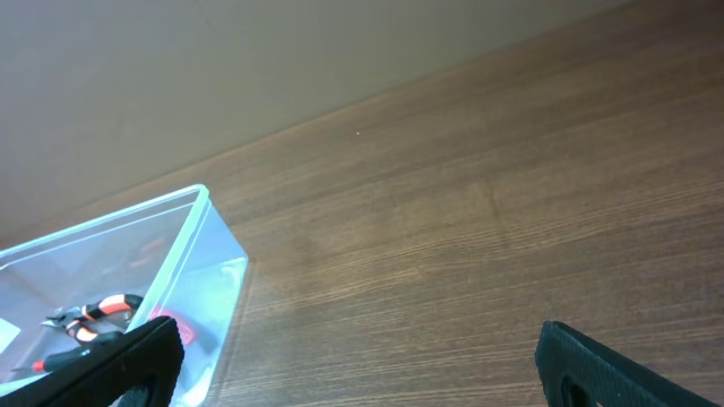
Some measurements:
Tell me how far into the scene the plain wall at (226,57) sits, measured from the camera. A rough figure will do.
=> The plain wall at (226,57) sits about 568 millimetres away.
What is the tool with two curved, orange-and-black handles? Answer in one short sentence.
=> It is a pair of pliers.
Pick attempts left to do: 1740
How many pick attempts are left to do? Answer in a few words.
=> 1740 pick attempts
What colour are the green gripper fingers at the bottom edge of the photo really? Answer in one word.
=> Black
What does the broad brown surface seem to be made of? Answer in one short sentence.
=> It seems to be made of wood, or something with a wood-grain finish.
